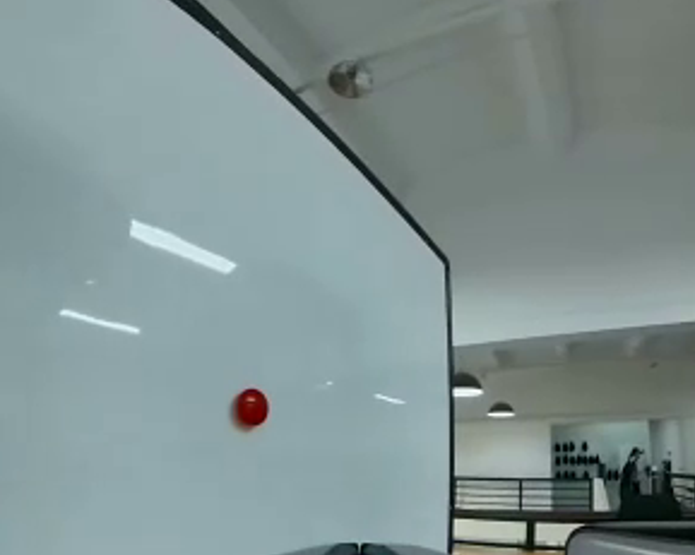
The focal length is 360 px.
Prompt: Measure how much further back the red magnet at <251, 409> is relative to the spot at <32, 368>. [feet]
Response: 0.3

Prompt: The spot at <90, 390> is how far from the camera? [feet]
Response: 0.6

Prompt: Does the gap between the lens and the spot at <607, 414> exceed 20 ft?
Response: no

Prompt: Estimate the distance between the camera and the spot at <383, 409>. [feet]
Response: 1.4

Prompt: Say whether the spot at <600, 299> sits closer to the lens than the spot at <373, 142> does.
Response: yes

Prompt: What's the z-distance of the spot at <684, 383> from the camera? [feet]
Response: 12.7

